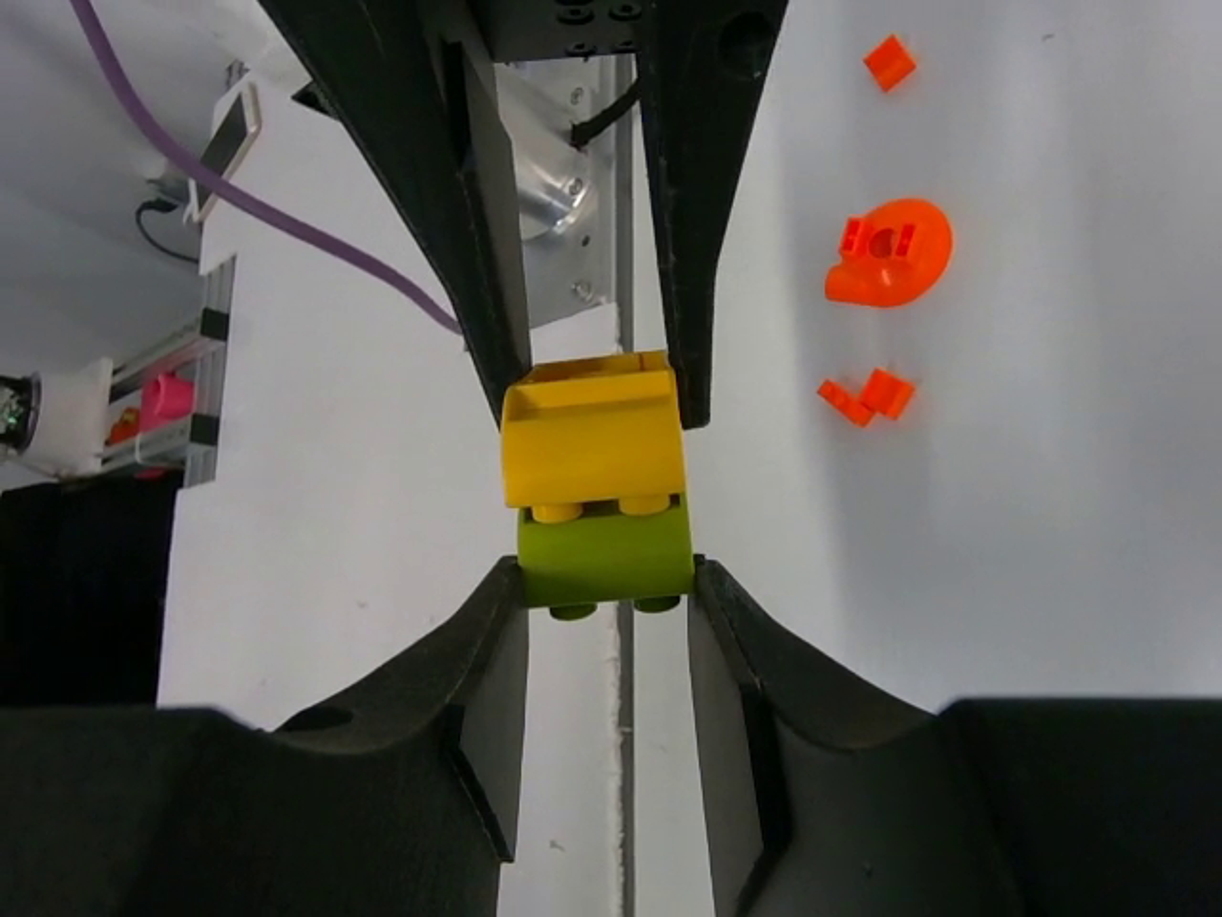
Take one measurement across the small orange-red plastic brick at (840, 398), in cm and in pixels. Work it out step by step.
True size: about 2.5 cm
Edge pixels: (822, 384), (868, 421)
Size in pixels = sqrt((868 - 822)^2 + (421 - 384)^2) = 59 px
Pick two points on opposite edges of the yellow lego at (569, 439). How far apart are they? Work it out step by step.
True size: about 3.1 cm
Edge pixels: (502, 446), (681, 430)
Size in pixels = sqrt((681 - 502)^2 + (446 - 430)^2) = 180 px
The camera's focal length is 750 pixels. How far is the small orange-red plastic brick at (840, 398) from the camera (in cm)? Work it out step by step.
Distance from the camera = focal length * true size / size in pixels = 750 * 2.5 / 59 = 31.8 cm
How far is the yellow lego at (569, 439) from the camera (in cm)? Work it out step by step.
Distance from the camera = focal length * true size / size in pixels = 750 * 3.1 / 180 = 12.9 cm
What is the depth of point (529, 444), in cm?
13.1
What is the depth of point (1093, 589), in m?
0.255
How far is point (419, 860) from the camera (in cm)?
6.2
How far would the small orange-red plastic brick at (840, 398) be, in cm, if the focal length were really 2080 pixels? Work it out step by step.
Distance from the camera = focal length * true size / size in pixels = 2080 * 2.5 / 59 = 88.1 cm
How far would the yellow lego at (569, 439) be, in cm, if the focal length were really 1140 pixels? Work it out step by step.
Distance from the camera = focal length * true size / size in pixels = 1140 * 3.1 / 180 = 19.6 cm
